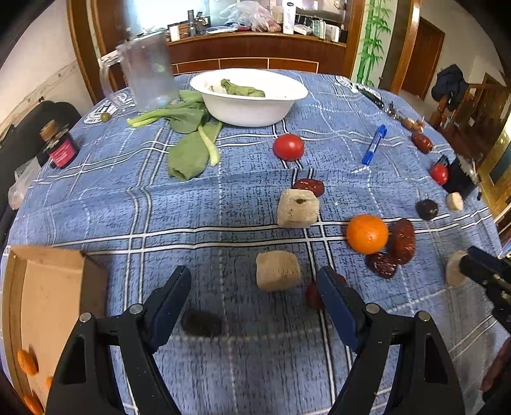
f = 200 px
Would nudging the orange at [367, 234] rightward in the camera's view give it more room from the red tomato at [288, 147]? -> yes
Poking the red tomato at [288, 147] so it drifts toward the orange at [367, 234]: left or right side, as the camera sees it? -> left
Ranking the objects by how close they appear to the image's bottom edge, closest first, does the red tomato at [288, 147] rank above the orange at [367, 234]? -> no
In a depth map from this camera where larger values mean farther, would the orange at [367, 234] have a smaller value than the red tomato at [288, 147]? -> yes
